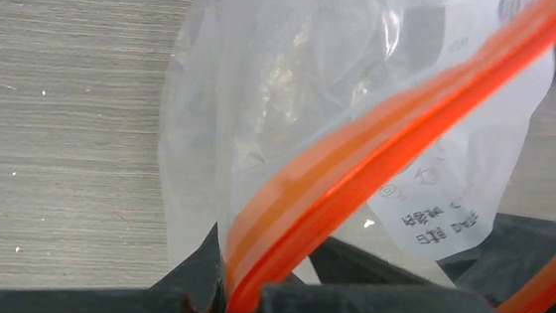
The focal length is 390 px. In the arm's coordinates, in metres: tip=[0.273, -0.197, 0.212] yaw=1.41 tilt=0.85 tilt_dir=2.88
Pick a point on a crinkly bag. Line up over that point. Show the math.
Crinkly bag: at (317, 51)
Going straight down, the gripper lands at: (208, 191)
Offset right in the image ≈ 0.096 m
Offset up in the image ≈ 0.127 m
Image right, in the arm's axes = (cos(yaw), sin(yaw)) = (cos(1.41), sin(1.41)) = (0.160, 0.987)
Image up, in the arm's axes = (-sin(yaw), cos(yaw)) = (-0.987, 0.160)
Move = offset right · image right + offset up · image up = 0.096 · (0.160, 0.987) + 0.127 · (-0.987, 0.160) = (-0.110, 0.115) m
Target = tip + move = (0.273, -0.197) + (-0.110, 0.115) = (0.163, -0.082) m
Length of the move = √((-0.110)² + 0.115²) = 0.159 m
Lined up already (within 0.02 m)? 0.159 ≥ 0.02, so no
